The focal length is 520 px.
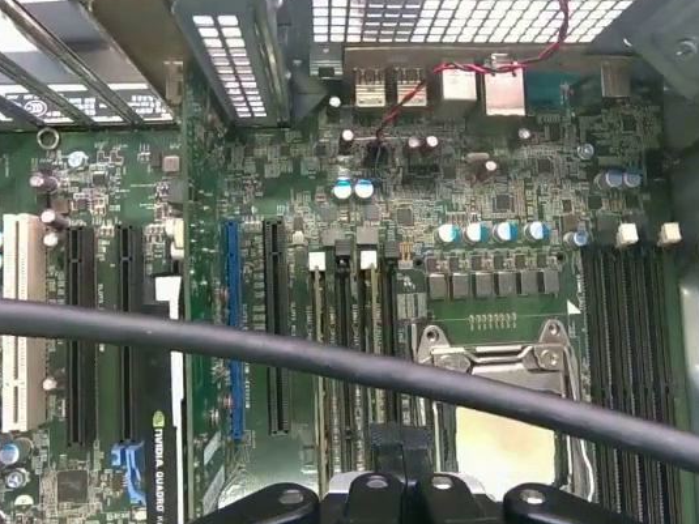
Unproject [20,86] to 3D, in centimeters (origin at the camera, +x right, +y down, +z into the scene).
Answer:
(-11.6, -6.2, 18.4)

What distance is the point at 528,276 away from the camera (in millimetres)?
227

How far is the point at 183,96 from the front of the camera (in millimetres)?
160

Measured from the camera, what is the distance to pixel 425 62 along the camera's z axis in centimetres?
21.1

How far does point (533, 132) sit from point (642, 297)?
0.301 ft

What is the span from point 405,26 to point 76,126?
0.15 metres

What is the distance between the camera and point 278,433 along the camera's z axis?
0.733ft

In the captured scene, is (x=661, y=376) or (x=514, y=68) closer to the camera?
(x=514, y=68)

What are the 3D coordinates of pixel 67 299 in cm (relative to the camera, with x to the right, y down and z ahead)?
(-11.6, 1.6, 21.7)

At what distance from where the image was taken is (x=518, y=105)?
8.17 inches

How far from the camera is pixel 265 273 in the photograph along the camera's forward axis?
8.75 inches

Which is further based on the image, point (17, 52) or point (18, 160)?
point (18, 160)

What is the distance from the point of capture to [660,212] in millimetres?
239

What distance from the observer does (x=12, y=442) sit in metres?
0.21

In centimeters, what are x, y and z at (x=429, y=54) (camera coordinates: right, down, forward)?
(3.2, -8.4, 20.5)

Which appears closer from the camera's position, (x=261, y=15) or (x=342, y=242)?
(x=261, y=15)

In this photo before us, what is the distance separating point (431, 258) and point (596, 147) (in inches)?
3.80

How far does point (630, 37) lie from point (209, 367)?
7.81 inches

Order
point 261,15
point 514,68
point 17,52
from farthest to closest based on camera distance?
point 514,68 → point 17,52 → point 261,15

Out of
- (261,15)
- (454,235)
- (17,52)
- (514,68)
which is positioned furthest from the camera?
(454,235)

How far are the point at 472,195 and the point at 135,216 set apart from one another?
5.89 inches

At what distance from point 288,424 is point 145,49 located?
0.15m

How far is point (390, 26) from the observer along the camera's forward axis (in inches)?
7.32
